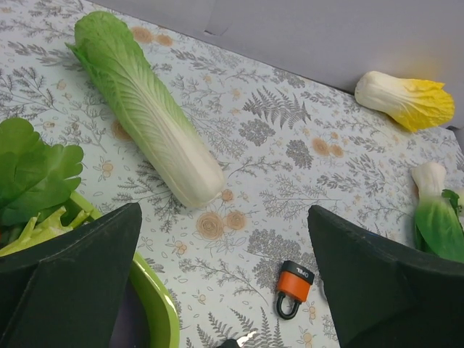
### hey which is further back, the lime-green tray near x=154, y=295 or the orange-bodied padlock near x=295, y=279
The orange-bodied padlock is more distant.

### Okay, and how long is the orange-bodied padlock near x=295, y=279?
Approximately 7.2 centimeters.

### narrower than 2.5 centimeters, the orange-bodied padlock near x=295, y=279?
no

